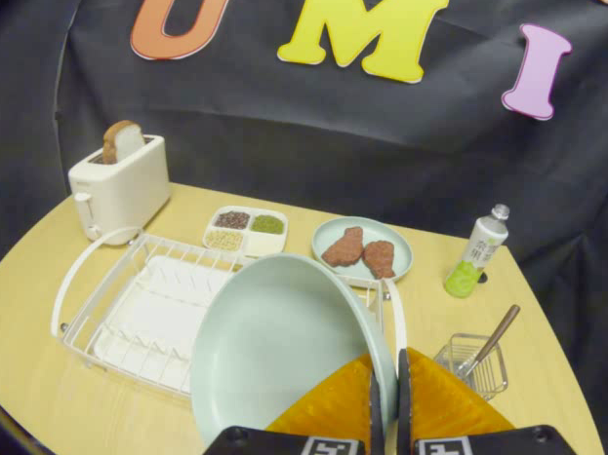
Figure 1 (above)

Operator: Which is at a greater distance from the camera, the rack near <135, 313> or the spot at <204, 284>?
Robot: the spot at <204, 284>
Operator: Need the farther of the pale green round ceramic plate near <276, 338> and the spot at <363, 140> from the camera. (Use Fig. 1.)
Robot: the spot at <363, 140>
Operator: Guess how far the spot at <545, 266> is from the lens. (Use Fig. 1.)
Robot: ~32.1 inches
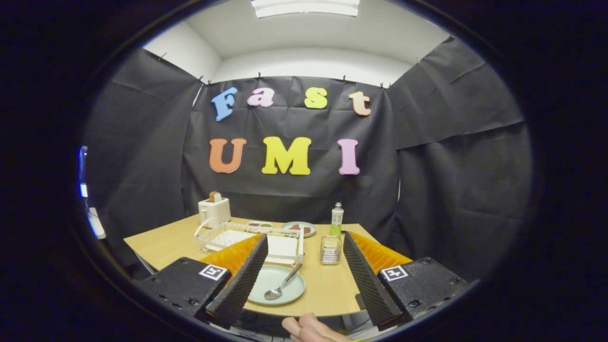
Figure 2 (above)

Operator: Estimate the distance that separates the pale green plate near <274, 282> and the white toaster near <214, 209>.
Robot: ~20.8 inches
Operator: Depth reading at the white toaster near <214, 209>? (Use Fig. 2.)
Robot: ~25.7 inches
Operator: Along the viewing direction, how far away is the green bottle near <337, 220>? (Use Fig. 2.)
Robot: ~27.9 inches
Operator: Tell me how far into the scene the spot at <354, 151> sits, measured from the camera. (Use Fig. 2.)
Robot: ~42.6 inches
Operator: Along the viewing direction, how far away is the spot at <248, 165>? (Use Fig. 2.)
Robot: ~40.7 inches
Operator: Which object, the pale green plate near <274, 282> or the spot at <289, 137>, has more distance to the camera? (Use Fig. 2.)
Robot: the spot at <289, 137>
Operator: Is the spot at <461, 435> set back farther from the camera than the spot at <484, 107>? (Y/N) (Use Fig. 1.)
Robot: N
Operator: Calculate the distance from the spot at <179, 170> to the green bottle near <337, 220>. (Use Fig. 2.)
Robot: ~48.0 inches
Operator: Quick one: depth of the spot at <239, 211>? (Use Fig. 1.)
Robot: ~27.8 inches
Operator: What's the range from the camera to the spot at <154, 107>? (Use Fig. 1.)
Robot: ~28.4 inches
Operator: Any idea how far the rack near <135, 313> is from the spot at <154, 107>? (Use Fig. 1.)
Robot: ~23.9 inches
